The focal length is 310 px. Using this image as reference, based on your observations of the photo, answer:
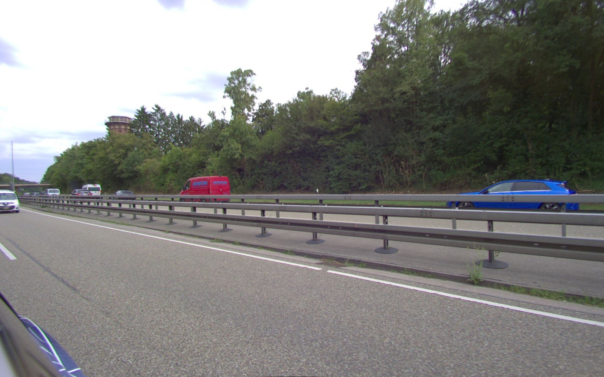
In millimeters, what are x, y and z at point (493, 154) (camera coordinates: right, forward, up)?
(13838, 22098, 2260)

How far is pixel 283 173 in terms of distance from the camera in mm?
32221

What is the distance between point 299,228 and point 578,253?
17.3ft

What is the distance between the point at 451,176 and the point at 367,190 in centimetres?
651

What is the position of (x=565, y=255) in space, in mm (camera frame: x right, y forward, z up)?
(3913, 4575, -966)

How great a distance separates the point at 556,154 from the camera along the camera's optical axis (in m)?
18.5

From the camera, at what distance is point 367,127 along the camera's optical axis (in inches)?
1174

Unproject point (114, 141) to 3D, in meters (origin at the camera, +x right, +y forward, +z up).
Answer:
(-40.72, 69.77, 9.99)

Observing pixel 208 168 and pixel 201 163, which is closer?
pixel 208 168

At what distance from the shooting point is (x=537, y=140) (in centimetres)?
1944

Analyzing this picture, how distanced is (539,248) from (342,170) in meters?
22.6

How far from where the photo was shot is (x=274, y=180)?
3416 centimetres

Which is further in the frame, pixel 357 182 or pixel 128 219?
pixel 357 182

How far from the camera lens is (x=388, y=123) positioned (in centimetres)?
2548

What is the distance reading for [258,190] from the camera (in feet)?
117

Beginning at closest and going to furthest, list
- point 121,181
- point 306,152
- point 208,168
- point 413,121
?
point 413,121 → point 306,152 → point 208,168 → point 121,181

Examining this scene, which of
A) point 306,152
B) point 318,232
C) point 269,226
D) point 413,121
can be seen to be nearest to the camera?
point 318,232

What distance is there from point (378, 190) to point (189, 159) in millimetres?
33893

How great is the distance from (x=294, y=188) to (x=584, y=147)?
851 inches

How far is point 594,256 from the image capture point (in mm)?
4383

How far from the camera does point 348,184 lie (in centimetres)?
2684

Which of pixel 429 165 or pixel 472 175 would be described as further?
pixel 429 165

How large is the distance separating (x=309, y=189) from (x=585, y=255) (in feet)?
83.8
